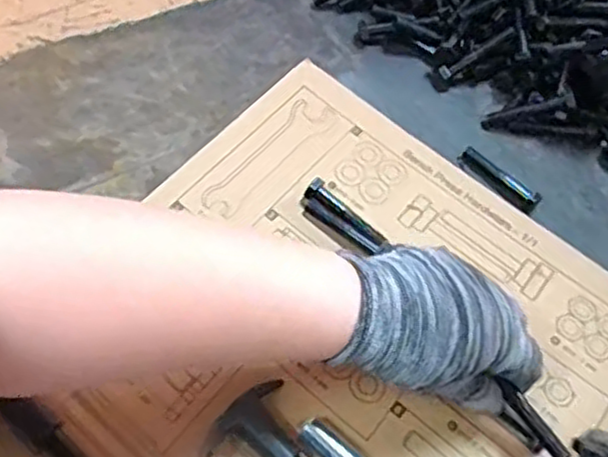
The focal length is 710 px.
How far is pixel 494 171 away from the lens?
1.653ft

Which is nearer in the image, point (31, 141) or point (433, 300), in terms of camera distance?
point (433, 300)

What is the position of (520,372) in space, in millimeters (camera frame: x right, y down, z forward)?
(106, 70, 364)

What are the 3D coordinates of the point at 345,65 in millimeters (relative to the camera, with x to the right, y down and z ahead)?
(32, -124, 539)

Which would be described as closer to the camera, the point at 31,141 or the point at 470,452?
the point at 470,452

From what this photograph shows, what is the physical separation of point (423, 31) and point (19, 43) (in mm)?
306

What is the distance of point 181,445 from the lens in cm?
38.0

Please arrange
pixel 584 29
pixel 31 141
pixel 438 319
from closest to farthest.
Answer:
pixel 438 319 → pixel 31 141 → pixel 584 29

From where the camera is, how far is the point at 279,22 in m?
0.549

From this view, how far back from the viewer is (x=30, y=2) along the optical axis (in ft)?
1.737

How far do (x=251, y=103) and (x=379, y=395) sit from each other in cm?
21.9

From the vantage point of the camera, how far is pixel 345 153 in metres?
0.489

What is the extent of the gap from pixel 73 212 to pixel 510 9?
1.285ft

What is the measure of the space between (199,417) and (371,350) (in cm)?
11.6

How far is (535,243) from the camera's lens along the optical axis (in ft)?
1.564

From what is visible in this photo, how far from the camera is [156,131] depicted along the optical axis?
1.596 ft

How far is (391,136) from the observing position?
1.657 ft

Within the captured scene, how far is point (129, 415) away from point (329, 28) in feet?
1.093

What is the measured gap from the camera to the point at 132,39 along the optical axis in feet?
1.722

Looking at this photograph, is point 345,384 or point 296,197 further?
point 296,197

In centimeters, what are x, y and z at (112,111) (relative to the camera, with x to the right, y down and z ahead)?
(-13.5, -8.3, 48.9)

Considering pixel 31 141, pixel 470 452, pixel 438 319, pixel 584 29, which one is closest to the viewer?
pixel 438 319

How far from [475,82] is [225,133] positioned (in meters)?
0.204
